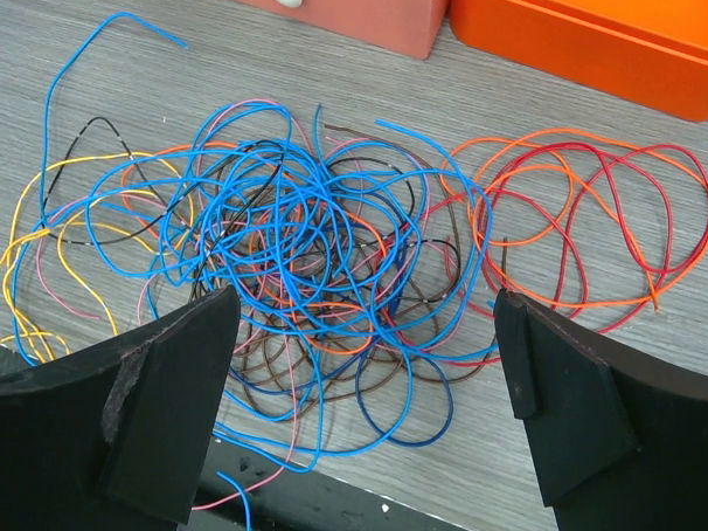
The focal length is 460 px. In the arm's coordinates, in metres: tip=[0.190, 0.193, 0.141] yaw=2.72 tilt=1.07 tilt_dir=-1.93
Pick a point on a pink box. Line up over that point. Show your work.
Pink box: pixel (390, 11)
Going straight down, the gripper lands at: (392, 319)
Gap right in the picture ≈ 0.003 m
Gap up in the picture ≈ 0.172 m
Picture right, in the arm's axes = (cos(yaw), sin(yaw)) = (cos(2.72), sin(2.72)) = (-0.912, 0.409)
Picture up, in the arm's axes = (-sin(yaw), cos(yaw)) = (-0.409, -0.912)
Move = gap right · picture right + gap up · picture up = 0.003 · (-0.912, 0.409) + 0.172 · (-0.409, -0.912) = (-0.073, -0.156) m
New position = tip + move = (0.190, 0.193) + (-0.073, -0.156) = (0.117, 0.037) m
Length of the move = √((-0.073)² + (-0.156)²) = 0.172 m
Already lined up (within 0.02 m)? 0.172 ≥ 0.02, so no
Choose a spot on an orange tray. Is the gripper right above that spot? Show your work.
Orange tray: pixel (656, 39)
Going straight down, the gripper lands at: (392, 319)
Gap right in the picture ≈ 0.137 m
Gap up in the picture ≈ 0.138 m
Picture right, in the arm's axes = (cos(yaw), sin(yaw)) = (cos(2.72), sin(2.72)) = (-0.912, 0.409)
Picture up, in the arm's axes = (-sin(yaw), cos(yaw)) = (-0.409, -0.912)
Move = gap right · picture right + gap up · picture up = 0.137 · (-0.912, 0.409) + 0.138 · (-0.409, -0.912) = (-0.181, -0.070) m
New position = tip + move = (0.190, 0.193) + (-0.181, -0.070) = (0.009, 0.123) m
Length of the move = √((-0.181)² + (-0.070)²) = 0.194 m
Lined up (within 0.02 m)? 0.194 ≥ 0.02, so no
